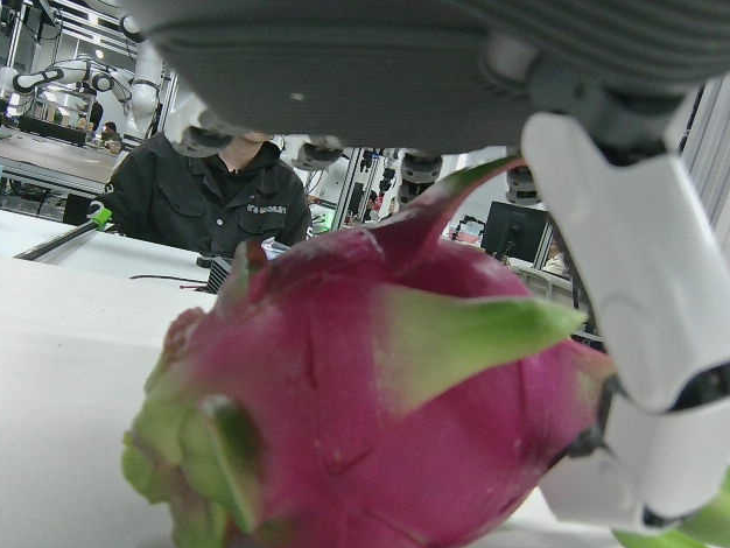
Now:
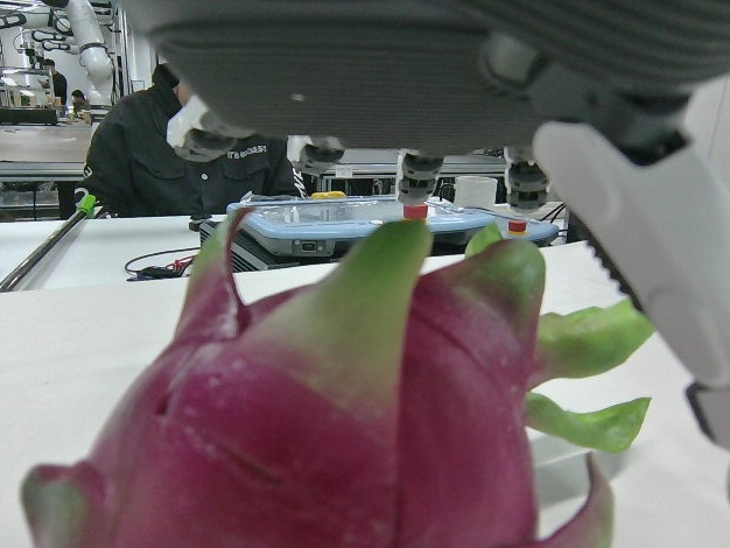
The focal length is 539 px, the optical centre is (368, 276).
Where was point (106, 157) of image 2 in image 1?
[132, 180]
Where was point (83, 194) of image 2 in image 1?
[98, 207]
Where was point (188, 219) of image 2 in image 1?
[196, 255]
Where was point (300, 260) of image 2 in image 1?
hidden
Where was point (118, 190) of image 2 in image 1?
[133, 213]
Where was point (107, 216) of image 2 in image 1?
[116, 234]
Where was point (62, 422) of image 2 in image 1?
[73, 382]
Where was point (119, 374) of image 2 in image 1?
[134, 355]
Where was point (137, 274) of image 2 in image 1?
hidden
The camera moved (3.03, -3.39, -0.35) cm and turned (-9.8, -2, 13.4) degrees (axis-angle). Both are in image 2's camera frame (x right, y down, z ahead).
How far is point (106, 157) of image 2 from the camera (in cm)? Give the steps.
Match in image 1: (132, 180)
Lens distortion: small
With the camera's turn undone = (132, 180) rotated by (9.8, 2, -13.4) degrees = (119, 142)
Disparity in y = 142 - 157 = -15 px
Pixels from centre = 142 - 276 = -134 px
Depth = (focal length * move down - pixels from centre * move ahead) / disparity = (539 * (-3.39) - (-134) * (-0.35)) / (-15) = (-1827.21 - 46.9) / (-15) = -1874.11 / (-15) = 124.9 cm
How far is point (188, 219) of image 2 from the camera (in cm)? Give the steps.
Match in image 1: (196, 255)
Lens distortion: small
With the camera's turn undone = (196, 255) rotated by (9.8, 2, -13.4) degrees = (203, 202)
Disparity in y = 202 - 219 = -17 px
Pixels from centre = 202 - 276 = -74 px
Depth = (focal length * move down - pixels from centre * move ahead) / disparity = (539 * (-3.39) - (-74) * (-0.35)) / (-17) = (-1827.21 - 25.9) / (-17) = -1853.11 / (-17) = 109.0 cm
